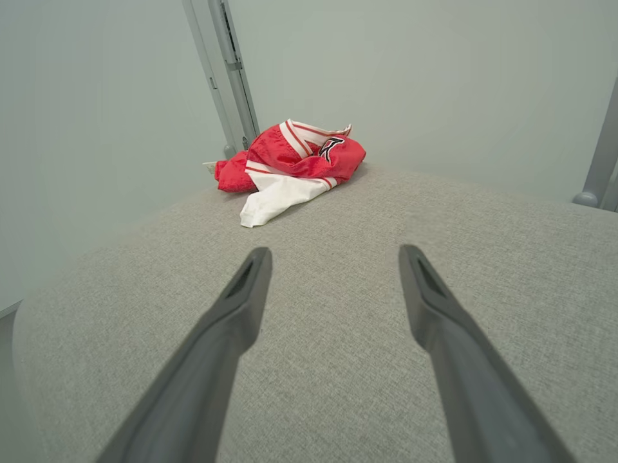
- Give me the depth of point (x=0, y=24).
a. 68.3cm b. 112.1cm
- a
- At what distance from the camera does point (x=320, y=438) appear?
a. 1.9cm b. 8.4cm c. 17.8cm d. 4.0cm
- c
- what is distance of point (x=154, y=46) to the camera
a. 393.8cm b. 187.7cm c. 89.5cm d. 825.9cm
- c
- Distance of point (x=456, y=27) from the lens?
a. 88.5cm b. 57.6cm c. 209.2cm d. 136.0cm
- b
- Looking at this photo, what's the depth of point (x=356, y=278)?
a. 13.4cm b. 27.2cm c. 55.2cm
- b
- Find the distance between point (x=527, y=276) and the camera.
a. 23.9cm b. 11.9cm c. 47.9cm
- a
